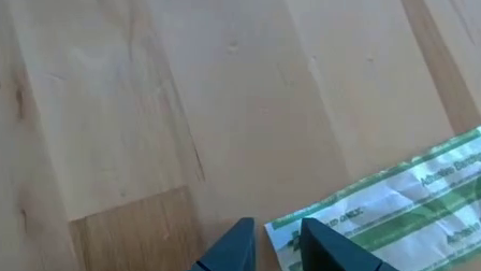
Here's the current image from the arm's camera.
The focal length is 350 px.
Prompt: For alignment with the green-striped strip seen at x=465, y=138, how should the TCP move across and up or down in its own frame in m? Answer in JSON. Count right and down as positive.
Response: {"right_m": 0.067, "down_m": -0.023}

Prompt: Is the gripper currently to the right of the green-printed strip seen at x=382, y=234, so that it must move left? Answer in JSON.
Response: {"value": false}

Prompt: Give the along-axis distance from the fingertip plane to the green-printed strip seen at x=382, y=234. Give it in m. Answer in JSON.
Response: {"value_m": 0.006}

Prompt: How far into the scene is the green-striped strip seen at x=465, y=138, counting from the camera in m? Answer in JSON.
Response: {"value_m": 0.125}

